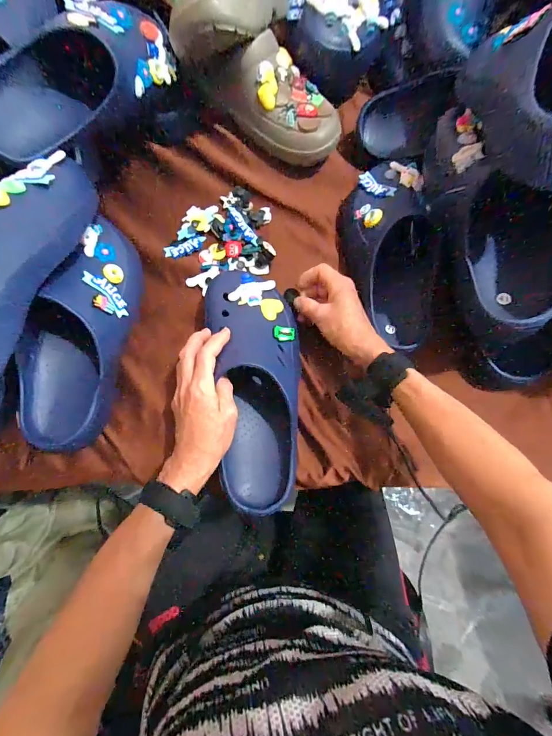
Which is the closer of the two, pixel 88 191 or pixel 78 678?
pixel 78 678

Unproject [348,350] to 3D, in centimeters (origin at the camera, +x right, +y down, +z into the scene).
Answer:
(7.8, -1.7, 39.3)

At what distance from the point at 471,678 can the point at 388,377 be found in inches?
36.71

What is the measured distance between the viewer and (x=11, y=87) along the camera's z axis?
15.06 inches

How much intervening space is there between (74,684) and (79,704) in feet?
0.045

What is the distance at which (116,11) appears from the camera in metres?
0.437

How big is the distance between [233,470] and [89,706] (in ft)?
0.731

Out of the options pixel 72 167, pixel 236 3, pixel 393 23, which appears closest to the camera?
pixel 72 167

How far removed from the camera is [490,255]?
15.82 inches

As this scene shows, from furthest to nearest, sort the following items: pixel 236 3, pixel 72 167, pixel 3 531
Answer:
1. pixel 3 531
2. pixel 236 3
3. pixel 72 167

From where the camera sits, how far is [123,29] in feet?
1.406

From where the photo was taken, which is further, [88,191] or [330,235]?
[330,235]

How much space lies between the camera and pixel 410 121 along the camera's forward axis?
528 mm

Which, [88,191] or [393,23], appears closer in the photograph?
[88,191]

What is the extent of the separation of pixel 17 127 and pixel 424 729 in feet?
2.093

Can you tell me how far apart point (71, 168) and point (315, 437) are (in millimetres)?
424

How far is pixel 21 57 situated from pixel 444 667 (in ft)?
4.724

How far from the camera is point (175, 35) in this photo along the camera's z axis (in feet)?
1.475

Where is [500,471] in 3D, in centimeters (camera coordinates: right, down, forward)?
(17.8, 8.4, 28.4)

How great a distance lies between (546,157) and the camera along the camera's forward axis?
1.147 ft

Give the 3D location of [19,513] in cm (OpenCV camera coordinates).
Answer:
(-60.1, 34.1, 74.3)

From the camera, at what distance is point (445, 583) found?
94.1cm

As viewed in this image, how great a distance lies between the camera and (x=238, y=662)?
272 millimetres
